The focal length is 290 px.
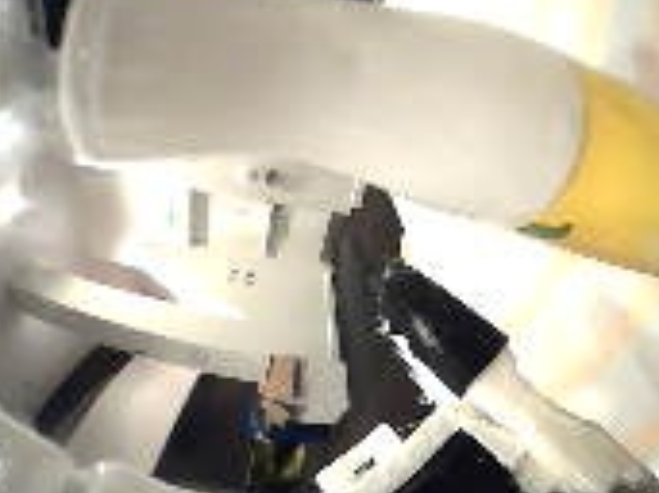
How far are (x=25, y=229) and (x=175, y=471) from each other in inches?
121.87

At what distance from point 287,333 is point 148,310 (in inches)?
54.52

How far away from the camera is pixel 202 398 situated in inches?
129.03

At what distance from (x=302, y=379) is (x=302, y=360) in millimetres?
193

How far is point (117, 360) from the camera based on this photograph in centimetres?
342.6

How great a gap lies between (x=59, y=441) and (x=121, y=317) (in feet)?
6.51

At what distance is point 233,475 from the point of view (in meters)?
2.60

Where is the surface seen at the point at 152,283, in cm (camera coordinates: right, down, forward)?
(-221.7, 50.4, 328.6)

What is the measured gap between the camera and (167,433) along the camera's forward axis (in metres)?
2.78

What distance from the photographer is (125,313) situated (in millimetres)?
2379

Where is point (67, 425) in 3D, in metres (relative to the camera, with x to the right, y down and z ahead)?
(-3.026, 2.295, 2.322)

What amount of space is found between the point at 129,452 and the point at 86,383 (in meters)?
1.27

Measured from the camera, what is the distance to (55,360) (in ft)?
8.64

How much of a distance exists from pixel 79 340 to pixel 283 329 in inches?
120.79

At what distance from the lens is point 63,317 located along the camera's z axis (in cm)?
222.0

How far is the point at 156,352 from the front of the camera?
243.3cm

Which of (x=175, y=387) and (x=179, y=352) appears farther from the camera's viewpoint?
(x=175, y=387)

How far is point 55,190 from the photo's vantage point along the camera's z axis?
7.875 ft

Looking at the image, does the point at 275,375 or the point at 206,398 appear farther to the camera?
the point at 206,398

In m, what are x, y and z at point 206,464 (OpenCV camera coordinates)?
(-1.256, 2.447, 2.617)
